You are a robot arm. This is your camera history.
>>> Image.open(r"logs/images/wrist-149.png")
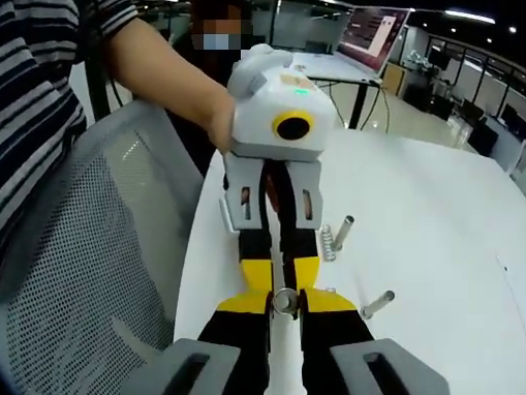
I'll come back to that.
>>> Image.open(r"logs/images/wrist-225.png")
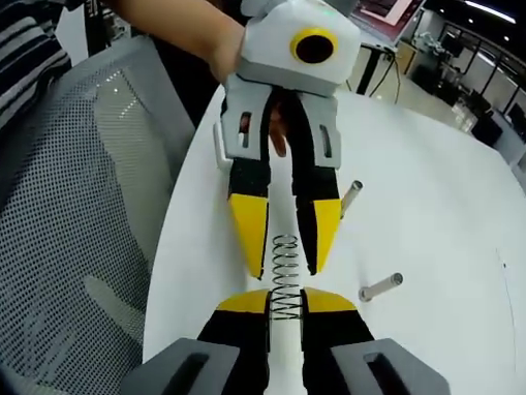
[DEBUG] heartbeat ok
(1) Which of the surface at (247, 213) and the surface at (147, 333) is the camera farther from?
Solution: The surface at (147, 333)
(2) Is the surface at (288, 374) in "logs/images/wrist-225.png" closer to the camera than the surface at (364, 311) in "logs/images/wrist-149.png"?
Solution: Yes
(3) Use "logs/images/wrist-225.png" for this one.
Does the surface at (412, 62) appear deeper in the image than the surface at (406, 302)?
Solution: Yes
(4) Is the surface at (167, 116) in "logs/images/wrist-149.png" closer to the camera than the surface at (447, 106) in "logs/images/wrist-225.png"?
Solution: Yes
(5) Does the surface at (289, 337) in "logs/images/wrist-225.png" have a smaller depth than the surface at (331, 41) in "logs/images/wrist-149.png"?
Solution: Yes
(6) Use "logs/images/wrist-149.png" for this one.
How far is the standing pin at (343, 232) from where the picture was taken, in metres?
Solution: 0.25 meters
